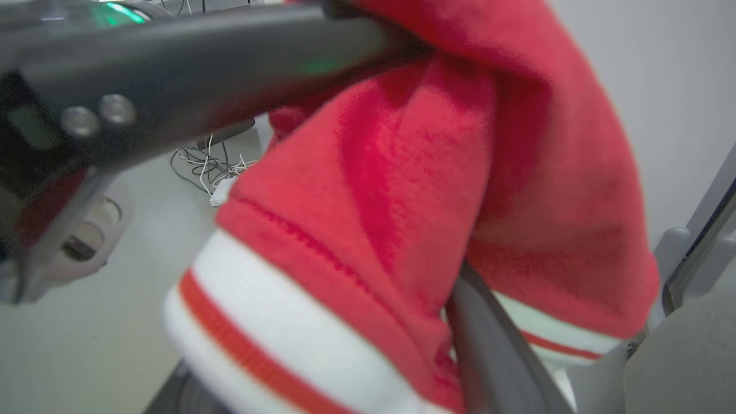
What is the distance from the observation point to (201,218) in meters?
1.11

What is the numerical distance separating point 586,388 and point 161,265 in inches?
45.97

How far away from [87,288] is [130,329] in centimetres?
29.6

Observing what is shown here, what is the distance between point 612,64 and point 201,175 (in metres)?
1.60

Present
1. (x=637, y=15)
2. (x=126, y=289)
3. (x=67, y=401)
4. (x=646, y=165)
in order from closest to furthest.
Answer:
(x=637, y=15), (x=646, y=165), (x=67, y=401), (x=126, y=289)

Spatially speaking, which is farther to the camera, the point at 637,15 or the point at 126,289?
the point at 126,289

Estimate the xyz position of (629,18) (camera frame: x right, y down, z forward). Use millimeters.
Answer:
(413, -290, 407)

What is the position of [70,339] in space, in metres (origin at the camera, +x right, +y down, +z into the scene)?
(-0.771, 0.355, 0.689)

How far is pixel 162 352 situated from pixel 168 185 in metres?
1.00

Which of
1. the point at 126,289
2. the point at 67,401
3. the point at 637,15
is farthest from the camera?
the point at 126,289

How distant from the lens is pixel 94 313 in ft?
2.47

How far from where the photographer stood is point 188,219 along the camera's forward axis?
110.5cm

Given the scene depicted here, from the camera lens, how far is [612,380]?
20.21 inches

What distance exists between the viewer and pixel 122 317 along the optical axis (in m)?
0.74

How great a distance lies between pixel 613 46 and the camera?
0.43m

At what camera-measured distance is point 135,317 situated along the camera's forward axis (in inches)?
28.78

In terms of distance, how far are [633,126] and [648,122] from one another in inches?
0.84

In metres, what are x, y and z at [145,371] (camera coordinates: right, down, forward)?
(-0.493, 0.375, 0.605)

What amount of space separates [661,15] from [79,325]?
55.73 inches

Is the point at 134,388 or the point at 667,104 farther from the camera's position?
the point at 134,388

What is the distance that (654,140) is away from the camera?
1.533ft

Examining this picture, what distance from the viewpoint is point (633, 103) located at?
0.46 m

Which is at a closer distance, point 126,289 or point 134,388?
point 134,388
